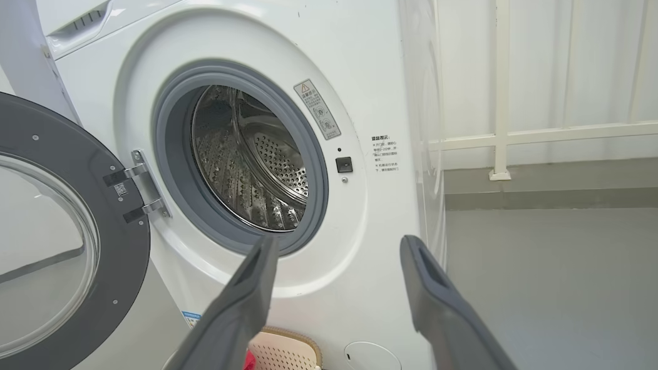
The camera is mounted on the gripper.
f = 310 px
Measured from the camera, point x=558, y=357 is 53.7 cm away.
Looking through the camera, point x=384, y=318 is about 46.6 cm away.
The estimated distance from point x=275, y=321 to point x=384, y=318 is 21.9 cm.
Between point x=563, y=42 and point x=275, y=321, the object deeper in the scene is point x=563, y=42.
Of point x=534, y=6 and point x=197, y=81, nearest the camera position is point x=197, y=81.
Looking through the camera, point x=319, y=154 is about 41.2 cm away.
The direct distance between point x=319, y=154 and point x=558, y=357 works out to 57.7 cm.
